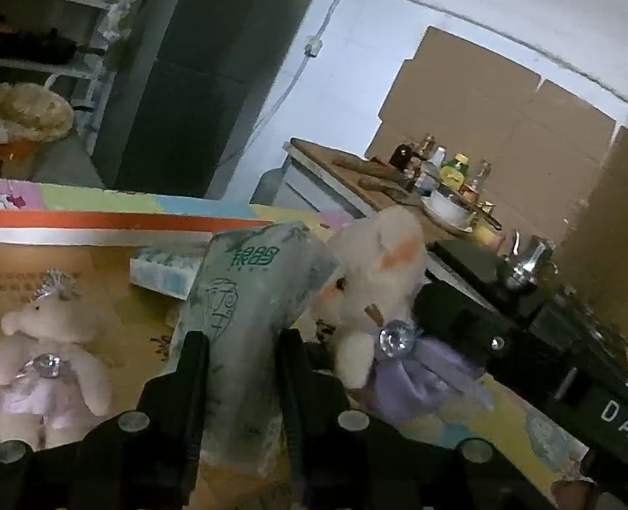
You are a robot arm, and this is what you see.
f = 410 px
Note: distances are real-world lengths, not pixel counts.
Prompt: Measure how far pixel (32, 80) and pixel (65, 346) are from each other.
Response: About 186.9 cm apart.

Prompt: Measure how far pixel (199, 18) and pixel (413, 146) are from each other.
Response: About 109.2 cm apart.

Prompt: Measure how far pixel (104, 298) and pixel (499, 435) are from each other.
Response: About 36.9 cm apart.

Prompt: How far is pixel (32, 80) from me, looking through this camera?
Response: Approximately 139.8 cm.

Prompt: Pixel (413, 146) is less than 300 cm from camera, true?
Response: yes

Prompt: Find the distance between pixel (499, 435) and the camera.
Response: Pixel (499, 435) sits about 34.2 cm away.

